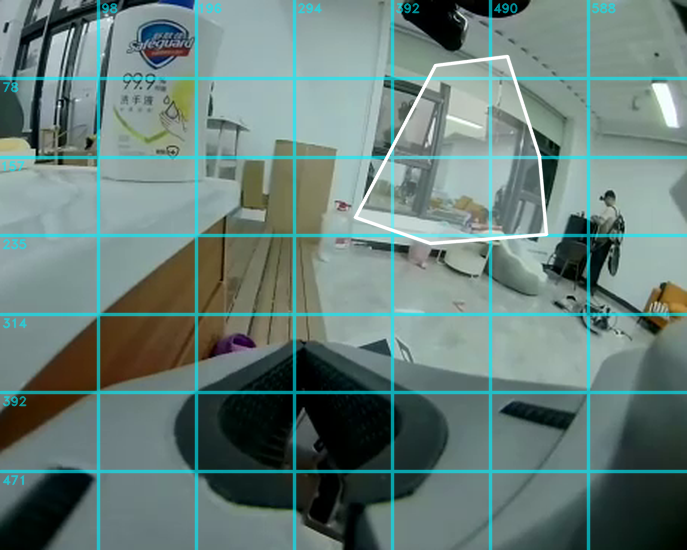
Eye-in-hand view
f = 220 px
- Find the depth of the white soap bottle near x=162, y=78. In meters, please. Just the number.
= 0.09
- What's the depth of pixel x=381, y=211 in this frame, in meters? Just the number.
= 2.48
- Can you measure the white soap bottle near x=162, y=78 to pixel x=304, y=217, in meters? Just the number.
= 2.14
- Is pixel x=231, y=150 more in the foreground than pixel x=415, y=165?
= yes
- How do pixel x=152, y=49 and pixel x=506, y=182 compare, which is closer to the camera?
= pixel x=152, y=49
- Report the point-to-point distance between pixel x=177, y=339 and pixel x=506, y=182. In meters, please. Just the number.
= 4.00
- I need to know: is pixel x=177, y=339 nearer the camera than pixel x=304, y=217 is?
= yes
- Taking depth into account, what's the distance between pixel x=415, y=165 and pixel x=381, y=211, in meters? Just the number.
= 0.72
